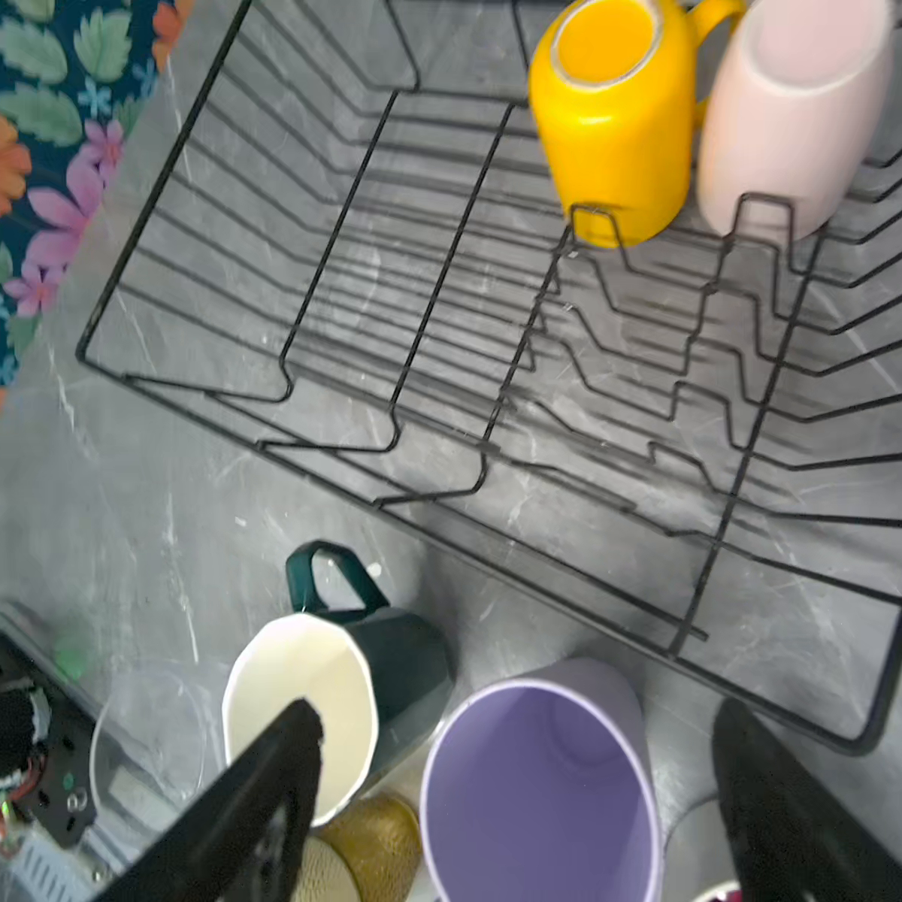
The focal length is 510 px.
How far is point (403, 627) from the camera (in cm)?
27.7
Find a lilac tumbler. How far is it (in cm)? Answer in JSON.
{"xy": [538, 800], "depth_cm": 25.1}
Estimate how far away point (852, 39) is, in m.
0.20
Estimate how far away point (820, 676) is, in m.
0.27
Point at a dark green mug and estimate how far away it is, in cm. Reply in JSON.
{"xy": [363, 662], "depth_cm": 22.4}
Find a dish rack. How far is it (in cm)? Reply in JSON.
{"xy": [668, 427], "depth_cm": 31.4}
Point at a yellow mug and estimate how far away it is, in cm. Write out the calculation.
Pixel: (618, 110)
Edges: (529, 79), (693, 130)
Size in the image = √((693 − 529)² + (130 − 79)²) = 172 px
True size ≈ 8.5 cm
Distance from the camera = focal length × true size / size in the image = 510 × 8.5 / 172 = 25.2 cm
